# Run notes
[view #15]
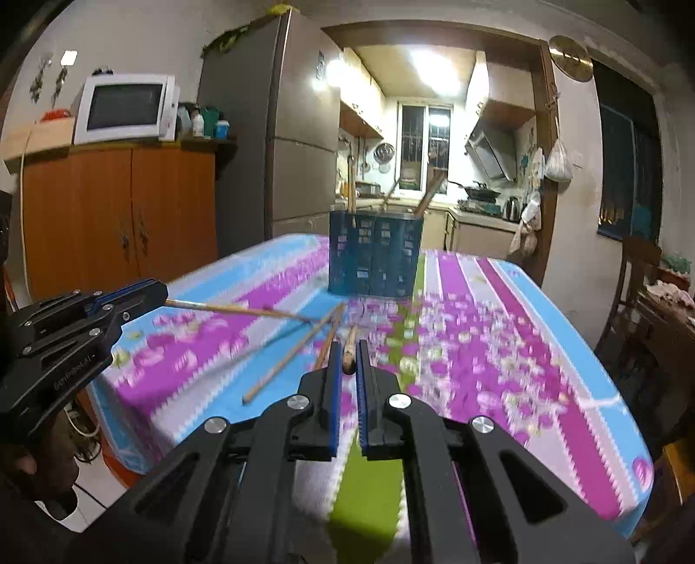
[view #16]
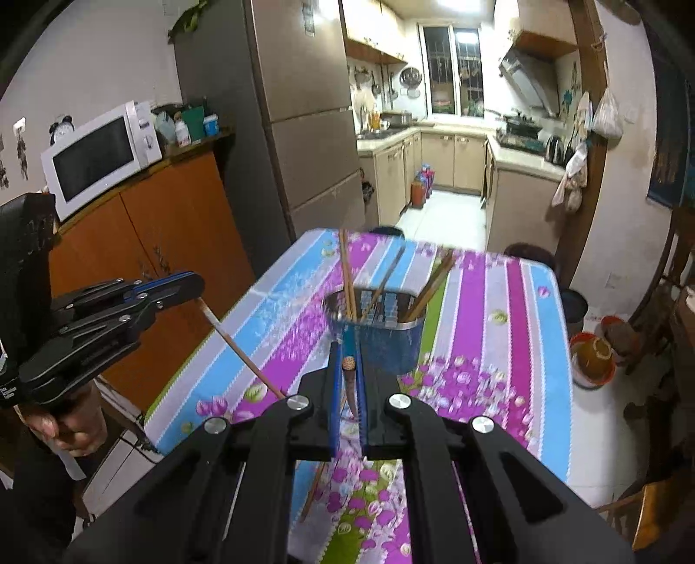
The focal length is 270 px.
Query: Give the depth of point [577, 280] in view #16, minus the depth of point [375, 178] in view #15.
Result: -237.6 cm.
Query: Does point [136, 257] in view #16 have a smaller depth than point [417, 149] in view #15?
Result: Yes.
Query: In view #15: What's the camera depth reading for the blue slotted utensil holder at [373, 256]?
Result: ~41.4 cm.
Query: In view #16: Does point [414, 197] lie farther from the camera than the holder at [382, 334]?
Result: Yes.
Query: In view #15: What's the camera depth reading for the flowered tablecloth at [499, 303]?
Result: ~44.4 cm.
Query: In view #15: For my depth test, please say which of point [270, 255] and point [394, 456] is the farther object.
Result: Point [270, 255].
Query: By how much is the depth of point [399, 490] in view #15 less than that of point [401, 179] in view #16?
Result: 212.4 cm.
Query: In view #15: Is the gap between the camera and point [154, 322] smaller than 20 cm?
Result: No.
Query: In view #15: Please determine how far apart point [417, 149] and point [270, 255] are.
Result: ~350.0 cm.
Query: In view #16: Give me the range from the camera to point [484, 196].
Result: ~254.2 cm.
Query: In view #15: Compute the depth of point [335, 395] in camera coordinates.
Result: ~8.1 cm.
